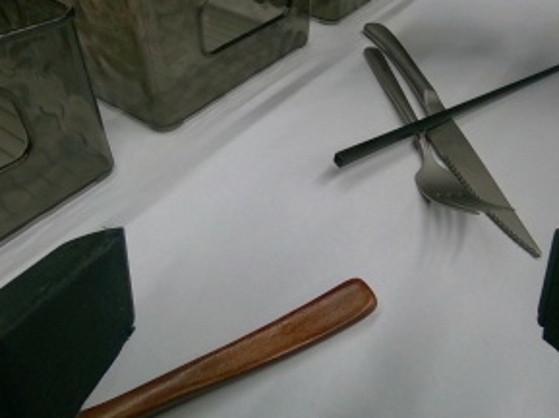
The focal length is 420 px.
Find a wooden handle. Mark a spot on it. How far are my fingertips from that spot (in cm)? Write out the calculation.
Where the fingertips would meet: at (333, 242), depth: about 11.4 cm
Wooden handle: at (335, 310), depth: about 16.0 cm
Forward = object depth - fingertip depth = 16.0 - 11.4 = 4.6 cm
Right of the fingertips: about 0.5 cm
Down from the fingertips: about 2.9 cm
Straight-line distance = sqrt(forward^2 + right^2 + down^2) = sqrt(4.6^2 + 0.5^2 + 2.9^2) = 5.5 cm
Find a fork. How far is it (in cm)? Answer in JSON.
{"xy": [441, 190], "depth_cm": 21.3}
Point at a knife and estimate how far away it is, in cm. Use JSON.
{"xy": [459, 155], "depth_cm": 23.2}
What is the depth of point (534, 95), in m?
0.286
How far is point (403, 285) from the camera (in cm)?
17.7
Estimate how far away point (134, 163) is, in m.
0.215
